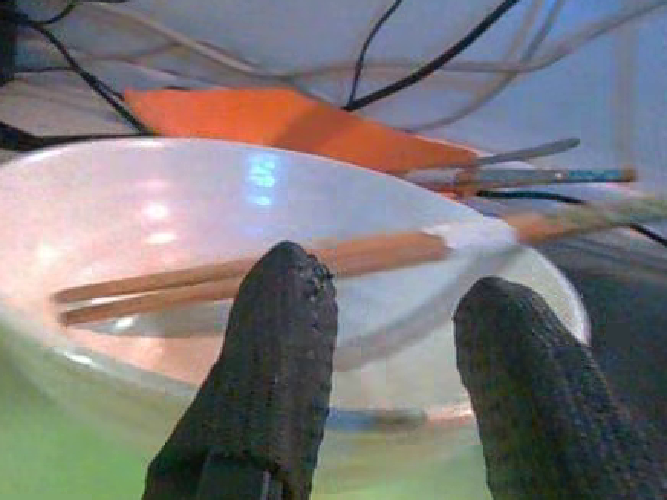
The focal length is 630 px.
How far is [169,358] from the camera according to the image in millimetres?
194

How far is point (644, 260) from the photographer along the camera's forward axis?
48.4 cm

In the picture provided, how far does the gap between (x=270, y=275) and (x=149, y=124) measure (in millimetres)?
256

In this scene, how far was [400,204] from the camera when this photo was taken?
0.767ft

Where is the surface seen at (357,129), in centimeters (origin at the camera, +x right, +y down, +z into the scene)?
(1.7, -8.3, 43.8)

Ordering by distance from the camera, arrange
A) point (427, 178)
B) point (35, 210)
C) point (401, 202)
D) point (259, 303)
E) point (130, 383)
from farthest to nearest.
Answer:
point (427, 178) → point (401, 202) → point (35, 210) → point (130, 383) → point (259, 303)

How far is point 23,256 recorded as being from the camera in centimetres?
17.5

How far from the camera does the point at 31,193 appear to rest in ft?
0.607

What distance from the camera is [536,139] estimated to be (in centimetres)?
53.3

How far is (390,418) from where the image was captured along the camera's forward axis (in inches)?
4.26

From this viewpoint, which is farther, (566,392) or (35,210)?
(35,210)

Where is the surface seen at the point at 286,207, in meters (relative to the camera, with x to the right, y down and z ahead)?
(-0.018, -0.015, 0.235)

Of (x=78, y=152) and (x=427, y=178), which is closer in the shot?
(x=78, y=152)

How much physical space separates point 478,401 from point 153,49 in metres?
0.535

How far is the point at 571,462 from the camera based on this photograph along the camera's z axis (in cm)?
6.1

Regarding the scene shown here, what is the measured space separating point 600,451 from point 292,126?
39.2 centimetres

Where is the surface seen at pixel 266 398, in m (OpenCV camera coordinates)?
(-0.007, 0.016, 0.066)

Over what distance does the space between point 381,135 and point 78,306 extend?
11.55 inches

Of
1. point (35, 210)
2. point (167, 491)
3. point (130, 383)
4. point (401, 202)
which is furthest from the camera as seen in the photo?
point (401, 202)

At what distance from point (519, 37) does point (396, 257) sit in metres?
0.387

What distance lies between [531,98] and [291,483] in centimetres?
51.2

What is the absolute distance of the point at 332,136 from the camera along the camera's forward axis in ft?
1.429
